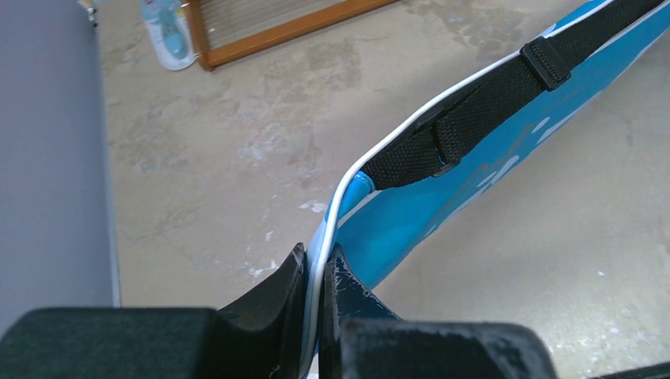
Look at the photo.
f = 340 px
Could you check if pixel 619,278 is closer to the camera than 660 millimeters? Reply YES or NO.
YES
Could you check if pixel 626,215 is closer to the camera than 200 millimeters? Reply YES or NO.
NO
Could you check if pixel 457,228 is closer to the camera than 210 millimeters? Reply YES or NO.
NO
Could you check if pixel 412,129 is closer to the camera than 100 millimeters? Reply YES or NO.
NO
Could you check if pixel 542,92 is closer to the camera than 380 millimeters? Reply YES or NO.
YES
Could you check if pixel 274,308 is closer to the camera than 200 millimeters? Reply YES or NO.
YES
